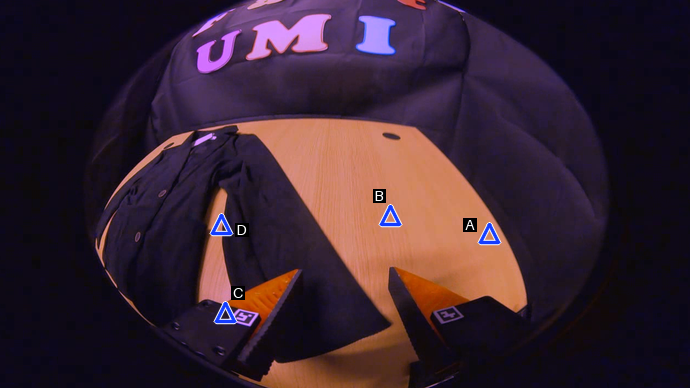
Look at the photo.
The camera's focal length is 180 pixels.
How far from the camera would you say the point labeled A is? Roughly 0.221 metres
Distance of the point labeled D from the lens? Roughly 0.203 metres
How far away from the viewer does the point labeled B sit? Roughly 0.242 metres
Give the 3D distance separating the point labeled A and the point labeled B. Roughly 0.181 metres
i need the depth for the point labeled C Roughly 0.056 metres
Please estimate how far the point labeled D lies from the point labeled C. Roughly 0.185 metres
